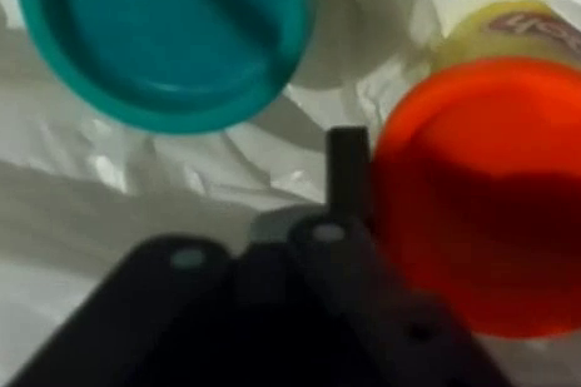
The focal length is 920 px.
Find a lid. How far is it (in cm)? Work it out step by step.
Position in the image: (517, 203)
Endpoints: (506, 58), (534, 338)
Apparent size = √((534 − 506)² + (338 − 58)²) = 281 px
Real size ≈ 4.5 cm
Distance from the camera = focal length × real size / apparent size = 920 × 4.5 / 281 = 14.7 cm
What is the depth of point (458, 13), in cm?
19.1
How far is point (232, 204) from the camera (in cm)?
18.8
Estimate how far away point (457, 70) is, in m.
0.147
